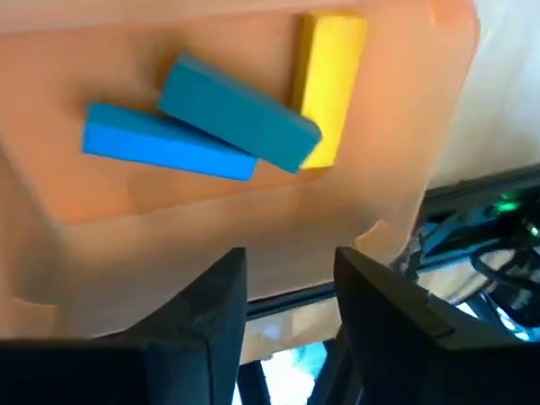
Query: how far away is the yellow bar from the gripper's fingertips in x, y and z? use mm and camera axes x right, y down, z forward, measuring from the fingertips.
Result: (20, -91, 46)
